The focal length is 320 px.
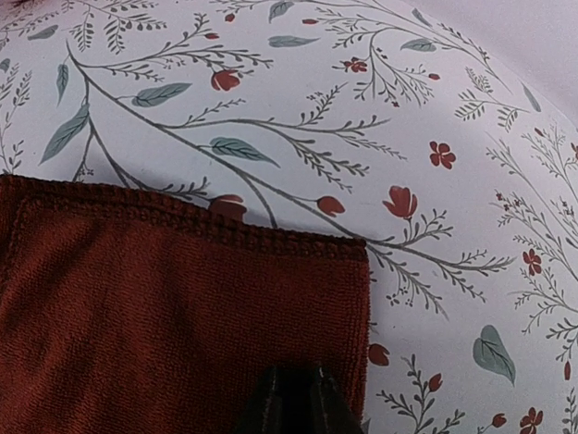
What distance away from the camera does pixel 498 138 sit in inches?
6.13

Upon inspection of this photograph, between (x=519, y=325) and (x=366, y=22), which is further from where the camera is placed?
(x=366, y=22)

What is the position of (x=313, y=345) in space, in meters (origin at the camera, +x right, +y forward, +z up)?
(0.008, 0.097, -0.042)

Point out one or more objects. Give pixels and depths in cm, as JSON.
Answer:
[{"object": "maroon towel", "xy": [179, 311], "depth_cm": 9.7}]

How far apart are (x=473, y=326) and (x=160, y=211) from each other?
0.441ft

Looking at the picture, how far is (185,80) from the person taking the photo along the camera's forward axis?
0.485ft

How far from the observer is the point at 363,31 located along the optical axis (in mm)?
180

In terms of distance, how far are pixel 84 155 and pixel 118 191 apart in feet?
0.14

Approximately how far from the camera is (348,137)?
14.2 centimetres

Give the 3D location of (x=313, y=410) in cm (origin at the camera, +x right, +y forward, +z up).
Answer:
(0.6, 6.6, -4.6)

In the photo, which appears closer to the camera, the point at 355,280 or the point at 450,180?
the point at 355,280

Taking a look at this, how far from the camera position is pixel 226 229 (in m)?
0.11

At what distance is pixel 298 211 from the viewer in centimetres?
12.5

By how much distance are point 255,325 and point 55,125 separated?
145 millimetres

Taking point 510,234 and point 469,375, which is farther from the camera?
point 510,234

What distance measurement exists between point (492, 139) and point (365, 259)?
0.12 meters

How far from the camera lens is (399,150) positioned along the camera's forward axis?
0.14 metres

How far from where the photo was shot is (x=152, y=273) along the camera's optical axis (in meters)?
0.10
